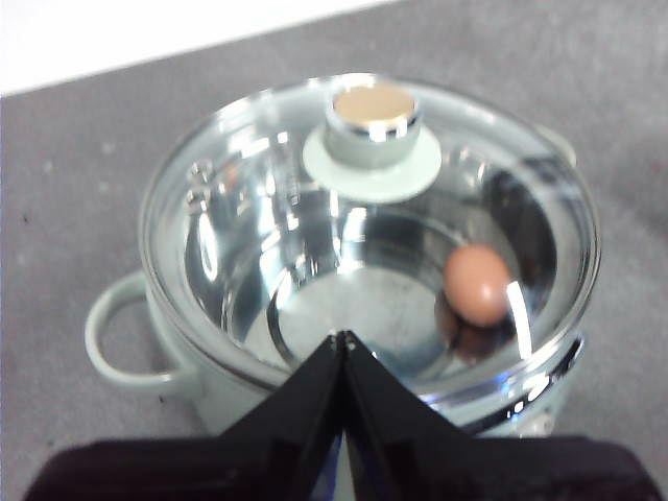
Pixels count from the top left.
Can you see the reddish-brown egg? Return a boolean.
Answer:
true
